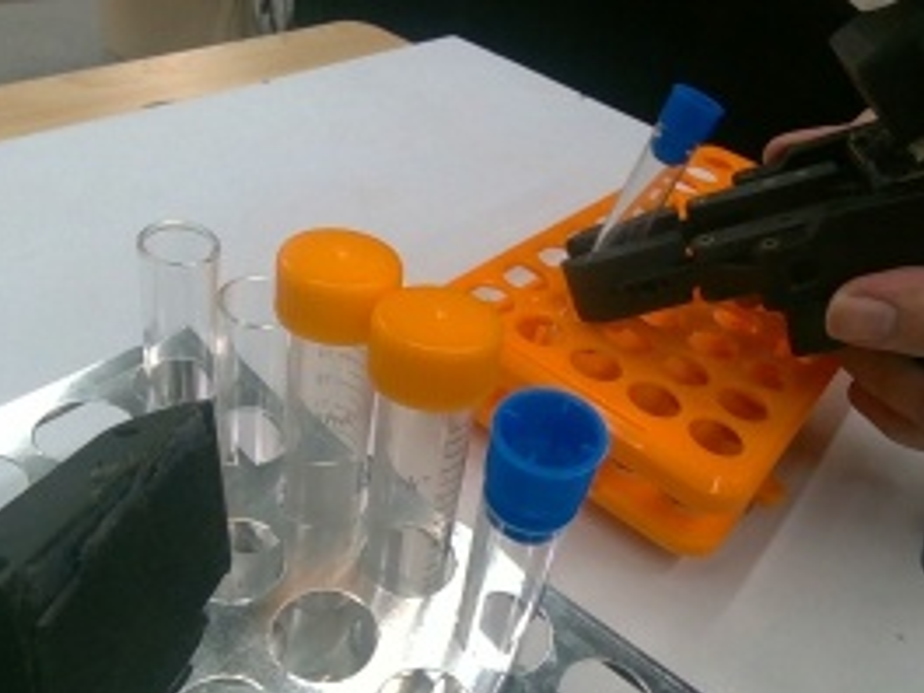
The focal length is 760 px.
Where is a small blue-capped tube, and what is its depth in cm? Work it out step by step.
Position in the image: (691, 113)
Edge pixels: (624, 241), (701, 91)
Apparent span = √((701 − 624)² + (241 − 91)²) = 169 px
Physical span ≈ 5.0 cm
Distance from the camera = focal length × physical span ÷ apparent span = 760 × 5.0 ÷ 169 = 22.5 cm
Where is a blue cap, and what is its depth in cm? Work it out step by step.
Position in the image: (551, 435)
Edge pixels: (505, 530), (568, 393)
Apparent span = √((568 − 505)² + (530 − 393)²) = 151 px
Physical span ≈ 2.1 cm
Distance from the camera = focal length × physical span ÷ apparent span = 760 × 2.1 ÷ 151 = 10.6 cm
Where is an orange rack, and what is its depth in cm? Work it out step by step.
Position in the image: (691, 376)
Edge pixels: (484, 262), (770, 469)
Apparent span = √((770 − 484)² + (469 − 262)²) = 353 px
Physical span ≈ 12.3 cm
Distance from the camera = focal length × physical span ÷ apparent span = 760 × 12.3 ÷ 353 = 26.5 cm
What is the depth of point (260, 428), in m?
0.16
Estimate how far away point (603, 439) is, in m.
0.10
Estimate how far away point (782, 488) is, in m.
0.27
